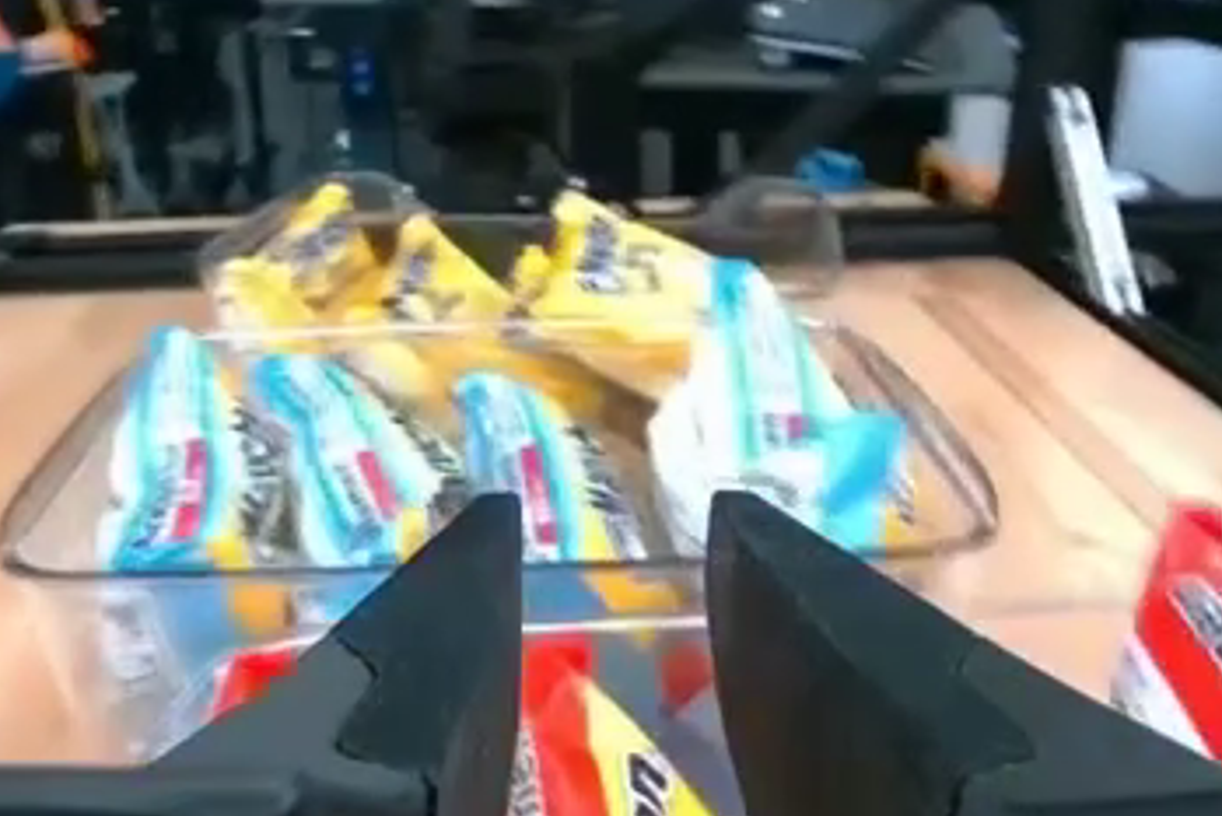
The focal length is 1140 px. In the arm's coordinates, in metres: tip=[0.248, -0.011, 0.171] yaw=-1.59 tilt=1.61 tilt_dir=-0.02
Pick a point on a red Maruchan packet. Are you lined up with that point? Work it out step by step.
Red Maruchan packet: pixel (1220, 681)
Going straight down, the gripper lands: below the picture
Error right in the picture ≈ 0.108 m
Error up in the picture ≈ 0.061 m
Picture right, in the arm's axes = (cos(yaw), sin(yaw)) = (cos(-1.59), sin(-1.59)) = (-0.019, -1.000)
Picture up, in the arm's axes = (-sin(yaw), cos(yaw)) = (1.000, -0.019)
Move = error right * picture right + error up * picture up = 0.108 * (-0.019, -1.000) + 0.061 * (1.000, -0.019) = (0.059, -0.109) m
New position = tip + move = (0.248, -0.011) + (0.059, -0.109) = (0.307, -0.120) m
Length of the move = sqrt(0.059^2 + (-0.109)^2) = 0.124 m
Lined up (within 0.02 m)? 0.124 >= 0.02, so no
